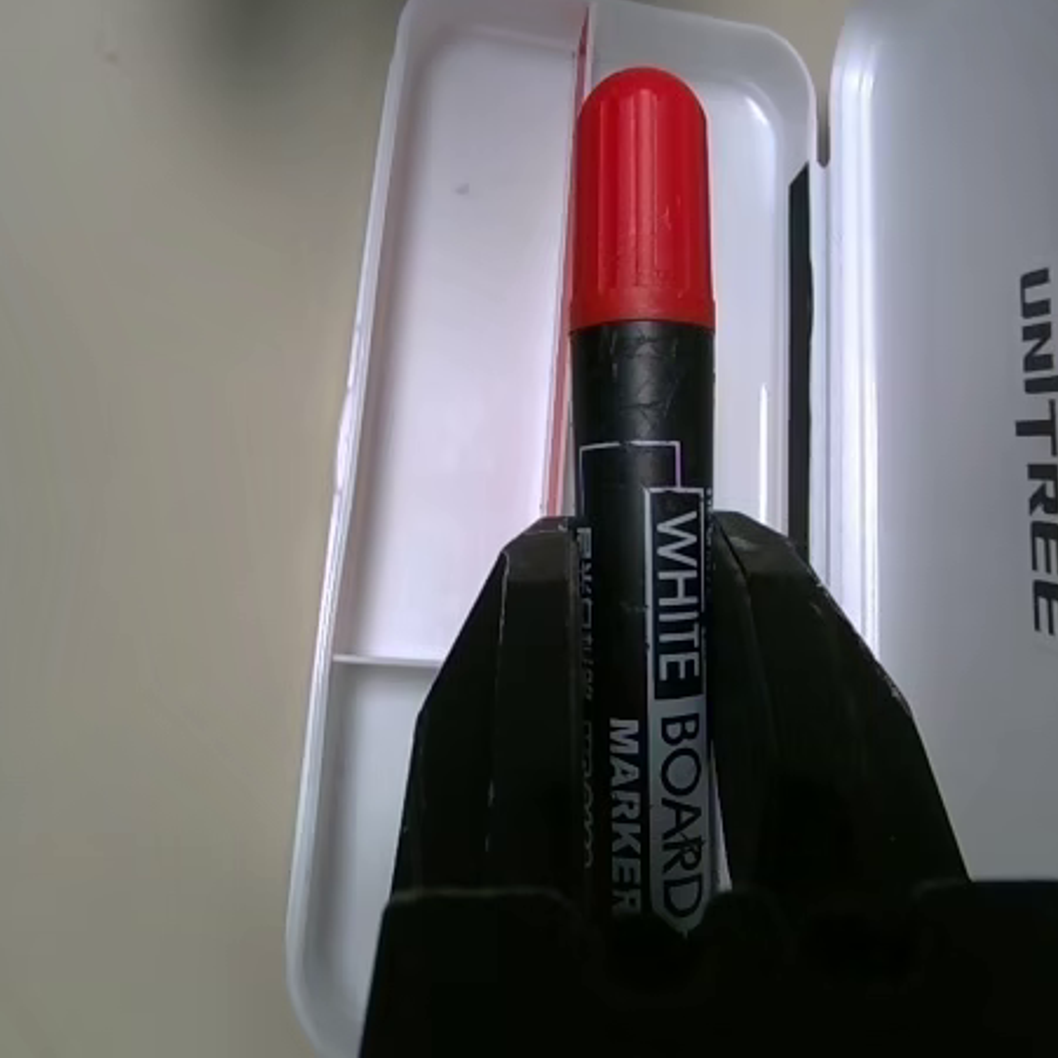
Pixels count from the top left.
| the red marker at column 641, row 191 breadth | 15 mm |
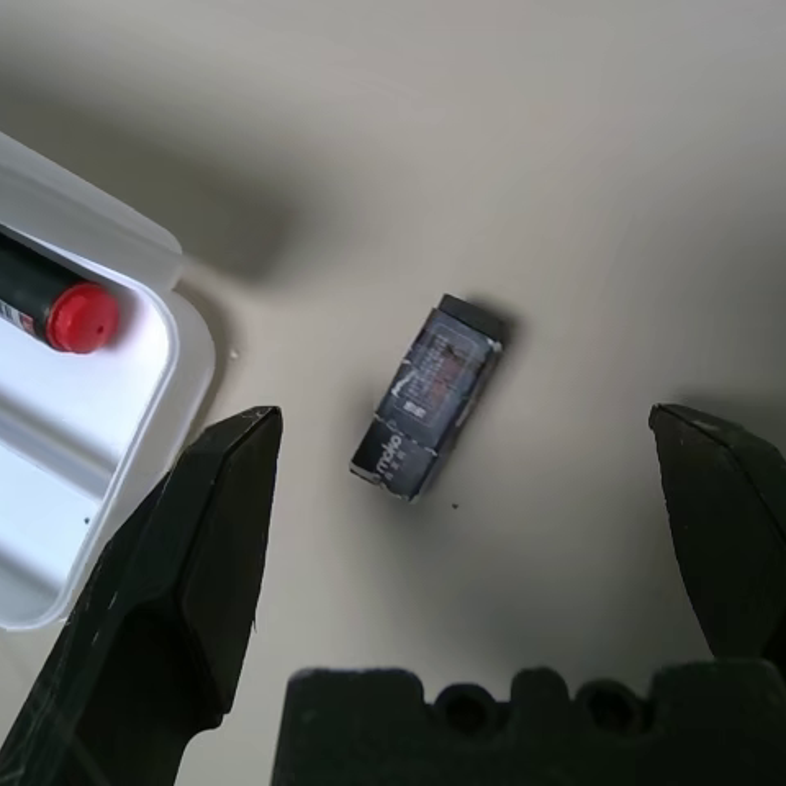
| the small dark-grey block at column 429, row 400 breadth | 18 mm |
